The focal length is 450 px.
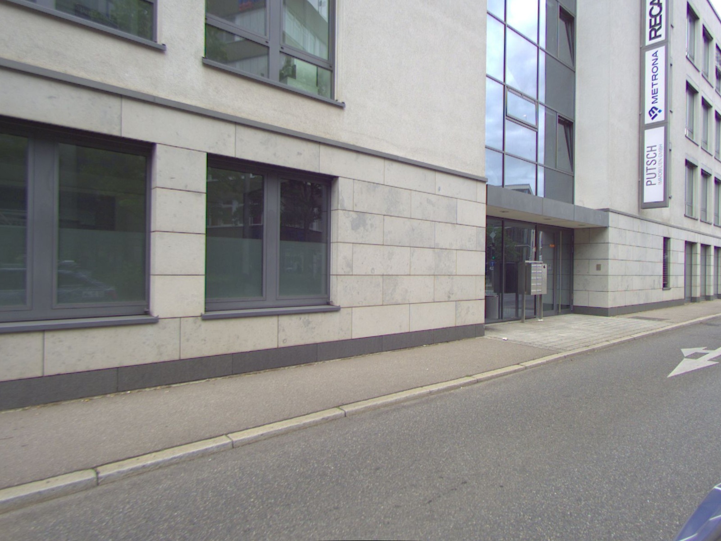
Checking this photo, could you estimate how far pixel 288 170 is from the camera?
21.7 ft

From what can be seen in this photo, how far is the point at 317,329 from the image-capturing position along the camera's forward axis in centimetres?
681

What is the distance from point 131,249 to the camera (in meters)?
5.36

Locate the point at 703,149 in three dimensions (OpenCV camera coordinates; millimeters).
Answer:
(16242, -5497, 20818)

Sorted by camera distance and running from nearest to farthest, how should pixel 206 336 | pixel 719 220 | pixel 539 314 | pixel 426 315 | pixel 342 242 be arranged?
pixel 206 336, pixel 342 242, pixel 426 315, pixel 539 314, pixel 719 220

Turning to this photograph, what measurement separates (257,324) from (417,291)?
10.5 feet

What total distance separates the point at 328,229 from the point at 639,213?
1325cm

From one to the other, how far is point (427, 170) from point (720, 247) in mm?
24753

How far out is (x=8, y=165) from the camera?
71.4 feet

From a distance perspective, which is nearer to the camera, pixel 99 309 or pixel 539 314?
pixel 99 309

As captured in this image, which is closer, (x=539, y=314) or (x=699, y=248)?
(x=539, y=314)

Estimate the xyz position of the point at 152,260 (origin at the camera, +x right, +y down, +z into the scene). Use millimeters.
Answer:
(-2499, -118, 5427)

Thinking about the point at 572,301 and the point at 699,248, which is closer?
the point at 572,301

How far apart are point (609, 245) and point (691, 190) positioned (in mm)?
10822

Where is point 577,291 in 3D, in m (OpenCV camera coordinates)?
(7.22, 0.66, 14.79)

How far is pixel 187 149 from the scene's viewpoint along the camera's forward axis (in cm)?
552

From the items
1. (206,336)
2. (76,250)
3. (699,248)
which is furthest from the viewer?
(699,248)

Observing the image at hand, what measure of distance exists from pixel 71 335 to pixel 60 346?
144mm

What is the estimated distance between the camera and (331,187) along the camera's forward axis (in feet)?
23.6

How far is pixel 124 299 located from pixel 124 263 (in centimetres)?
40

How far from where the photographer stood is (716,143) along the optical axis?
73.8 ft

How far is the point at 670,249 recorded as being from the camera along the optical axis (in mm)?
18119

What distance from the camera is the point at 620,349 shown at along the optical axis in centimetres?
864
